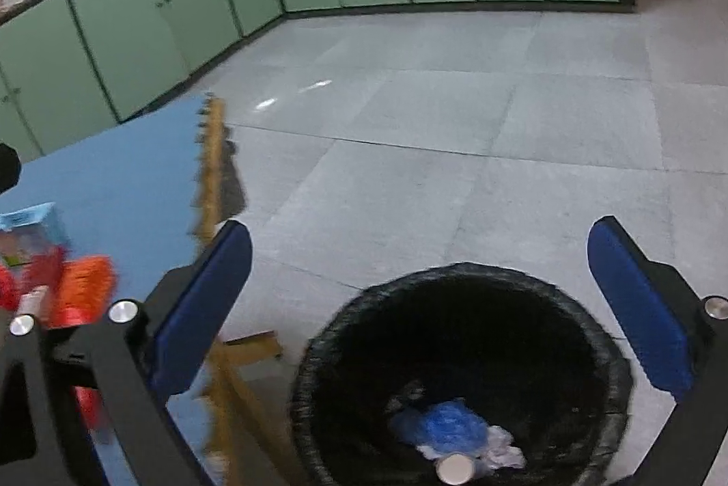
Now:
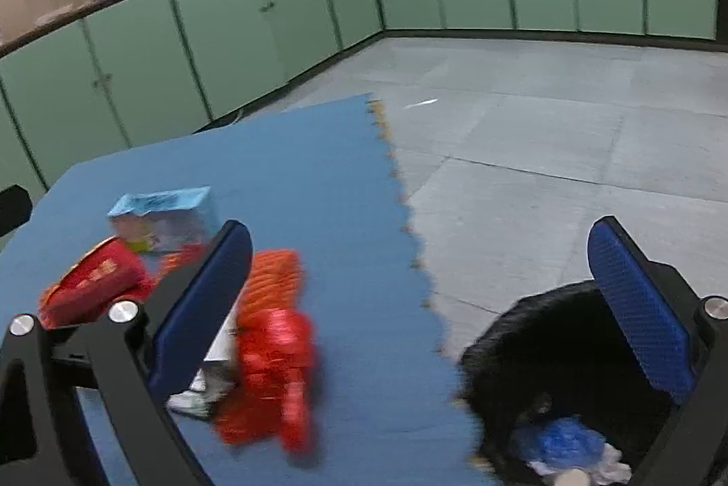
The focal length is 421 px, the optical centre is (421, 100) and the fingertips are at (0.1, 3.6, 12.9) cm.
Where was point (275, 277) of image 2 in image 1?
[87, 281]
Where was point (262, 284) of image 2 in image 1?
[76, 288]
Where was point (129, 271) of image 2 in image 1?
out of view
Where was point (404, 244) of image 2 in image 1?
[187, 250]
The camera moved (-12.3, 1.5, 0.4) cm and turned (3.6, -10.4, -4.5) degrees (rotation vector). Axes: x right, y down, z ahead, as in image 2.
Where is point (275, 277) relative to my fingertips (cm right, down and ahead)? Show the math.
In image 1: (87, 281)
Lens distortion: too large to triangulate
Depth by eye ≈ 25.1 cm
Right of the camera ≈ -9.7 cm
Down from the camera ≈ 11.8 cm
Offset = (right, down, depth) - fingertips = (-9.7, 11.8, 25.1) - (0.1, 3.6, 12.9) = (-9.8, 8.2, 12.2) cm
Would the fingertips close on that exact spot? no
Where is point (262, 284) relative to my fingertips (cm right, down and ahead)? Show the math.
In image 1: (76, 288)
Lens distortion: too large to triangulate
Depth by eye ≈ 24.6 cm
Right of the camera ≈ -10.5 cm
Down from the camera ≈ 12.2 cm
Offset = (right, down, depth) - fingertips = (-10.5, 12.2, 24.6) - (0.1, 3.6, 12.9) = (-10.6, 8.6, 11.7) cm
Would the fingertips close on that exact spot? no
